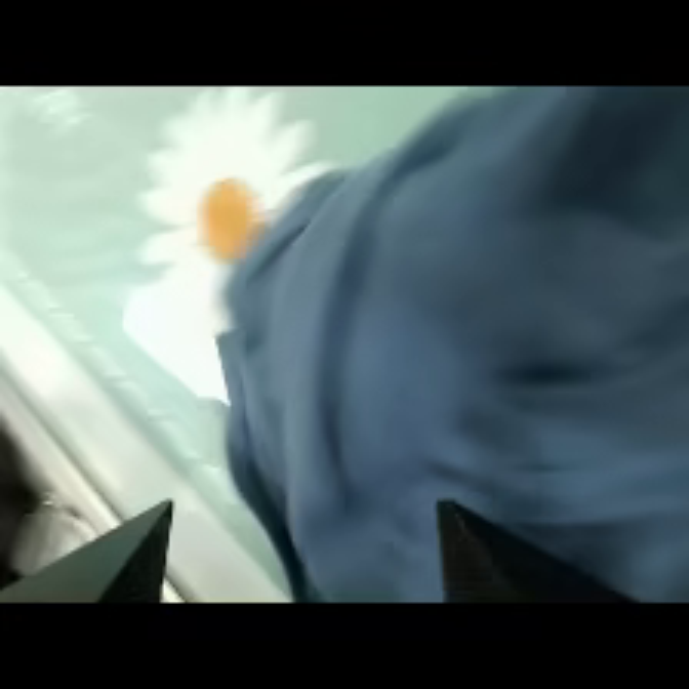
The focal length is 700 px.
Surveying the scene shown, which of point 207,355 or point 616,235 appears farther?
point 207,355

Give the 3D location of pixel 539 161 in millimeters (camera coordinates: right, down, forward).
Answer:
(77, -71, 226)

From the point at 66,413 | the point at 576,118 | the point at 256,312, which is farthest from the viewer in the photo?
the point at 66,413

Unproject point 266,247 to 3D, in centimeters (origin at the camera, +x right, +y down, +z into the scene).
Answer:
(-1.5, -6.0, 31.5)

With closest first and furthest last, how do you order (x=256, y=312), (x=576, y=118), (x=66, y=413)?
(x=576, y=118)
(x=256, y=312)
(x=66, y=413)

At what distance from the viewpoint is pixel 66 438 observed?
44.9 cm

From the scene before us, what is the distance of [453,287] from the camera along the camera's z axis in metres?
0.250

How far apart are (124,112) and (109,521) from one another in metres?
0.236

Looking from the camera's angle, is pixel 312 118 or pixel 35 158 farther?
pixel 35 158

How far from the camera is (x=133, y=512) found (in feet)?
1.359

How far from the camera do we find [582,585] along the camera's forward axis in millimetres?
138

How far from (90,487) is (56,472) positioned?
0.122 ft

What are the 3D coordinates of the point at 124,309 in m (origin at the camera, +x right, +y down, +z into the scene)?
(-0.097, -0.041, 0.392)

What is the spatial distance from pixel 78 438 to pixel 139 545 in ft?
0.965

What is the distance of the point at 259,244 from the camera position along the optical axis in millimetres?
321

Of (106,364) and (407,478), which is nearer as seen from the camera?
(407,478)

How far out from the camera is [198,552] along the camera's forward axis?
0.382 m

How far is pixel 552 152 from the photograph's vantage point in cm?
22.4

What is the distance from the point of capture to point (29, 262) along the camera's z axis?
44.6 cm

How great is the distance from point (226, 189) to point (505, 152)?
5.63 inches

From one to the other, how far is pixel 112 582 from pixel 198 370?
0.718 ft

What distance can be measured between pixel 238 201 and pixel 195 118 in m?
0.049

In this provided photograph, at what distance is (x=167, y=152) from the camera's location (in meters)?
0.353
